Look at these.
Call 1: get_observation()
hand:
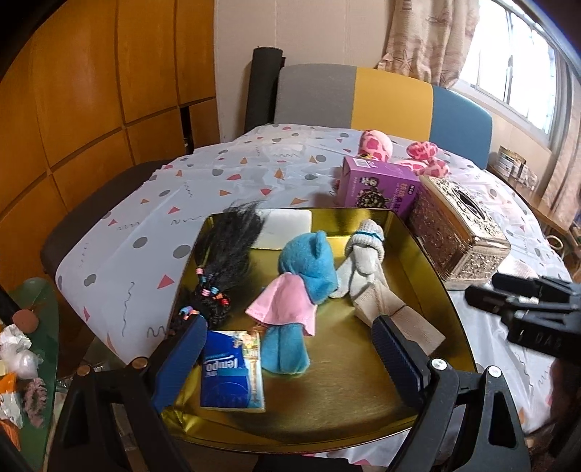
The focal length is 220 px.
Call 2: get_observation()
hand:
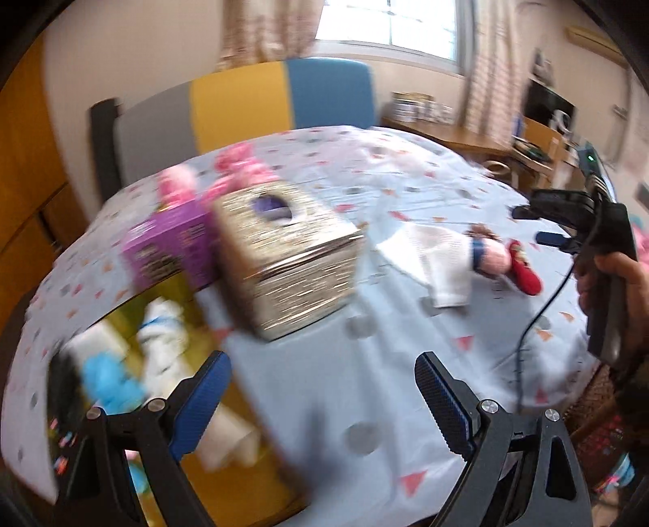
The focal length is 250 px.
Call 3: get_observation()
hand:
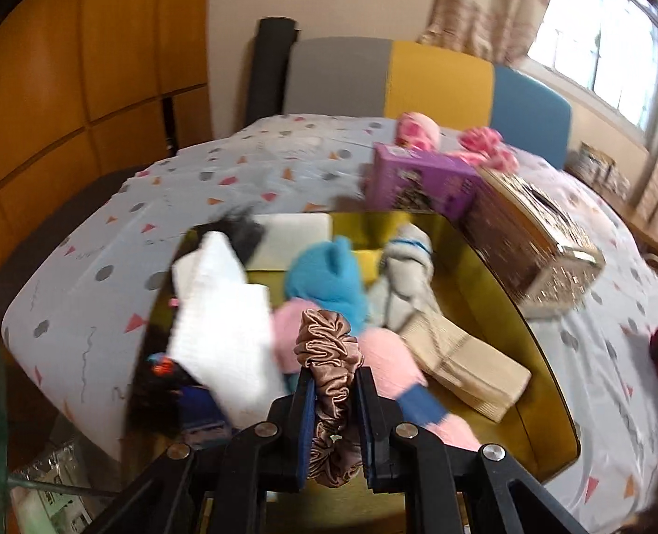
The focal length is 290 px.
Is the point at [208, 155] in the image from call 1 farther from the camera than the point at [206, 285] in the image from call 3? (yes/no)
yes
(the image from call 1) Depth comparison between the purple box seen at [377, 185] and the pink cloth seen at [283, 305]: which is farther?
purple box
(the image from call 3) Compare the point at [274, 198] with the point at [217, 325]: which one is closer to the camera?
point at [217, 325]
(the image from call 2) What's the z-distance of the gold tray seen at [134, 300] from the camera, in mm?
243
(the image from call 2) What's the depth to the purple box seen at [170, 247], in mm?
259
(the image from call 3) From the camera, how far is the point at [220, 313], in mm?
165
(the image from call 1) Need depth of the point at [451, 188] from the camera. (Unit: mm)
280
